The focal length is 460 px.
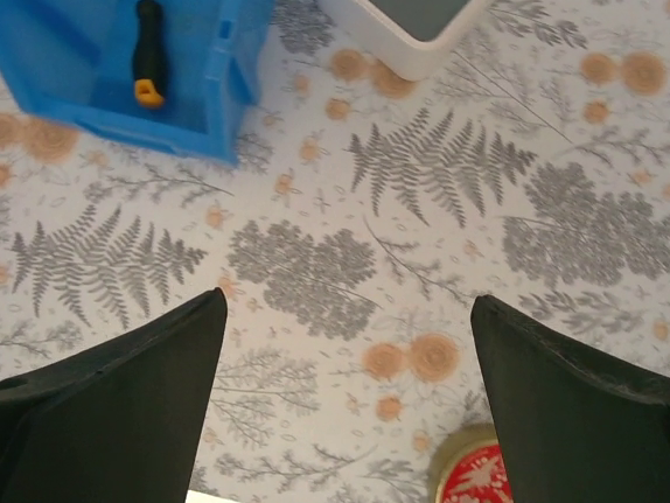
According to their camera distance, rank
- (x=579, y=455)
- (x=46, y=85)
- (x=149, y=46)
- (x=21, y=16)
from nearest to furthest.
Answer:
(x=579, y=455), (x=21, y=16), (x=46, y=85), (x=149, y=46)

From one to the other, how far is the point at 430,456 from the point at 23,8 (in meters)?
0.433

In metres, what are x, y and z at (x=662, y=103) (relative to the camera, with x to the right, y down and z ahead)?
(0.283, -0.128, 0.380)

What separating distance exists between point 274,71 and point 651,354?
1.297 feet

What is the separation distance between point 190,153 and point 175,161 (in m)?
0.058

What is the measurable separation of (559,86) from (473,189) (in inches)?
4.64

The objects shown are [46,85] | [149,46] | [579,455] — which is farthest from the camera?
[149,46]

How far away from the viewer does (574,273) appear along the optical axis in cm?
37.5

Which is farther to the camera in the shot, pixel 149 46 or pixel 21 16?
pixel 149 46

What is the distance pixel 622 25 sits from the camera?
0.384 meters

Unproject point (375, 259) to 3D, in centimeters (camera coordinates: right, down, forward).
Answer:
(3.3, 0.7, 37.8)

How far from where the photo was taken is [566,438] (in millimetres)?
82

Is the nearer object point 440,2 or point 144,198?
point 440,2

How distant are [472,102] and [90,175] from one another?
1.068 ft

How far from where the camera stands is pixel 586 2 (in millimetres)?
385

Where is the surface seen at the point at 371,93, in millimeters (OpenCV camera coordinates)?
(31, -133, 385)

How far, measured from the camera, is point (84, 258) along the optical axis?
38.2 cm

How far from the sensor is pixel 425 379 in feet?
1.226

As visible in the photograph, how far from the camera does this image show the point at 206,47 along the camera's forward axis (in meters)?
0.386

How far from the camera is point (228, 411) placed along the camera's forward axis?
1.230 feet

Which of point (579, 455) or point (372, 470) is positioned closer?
point (579, 455)

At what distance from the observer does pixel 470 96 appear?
1.257 ft

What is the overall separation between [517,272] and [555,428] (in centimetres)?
31.0
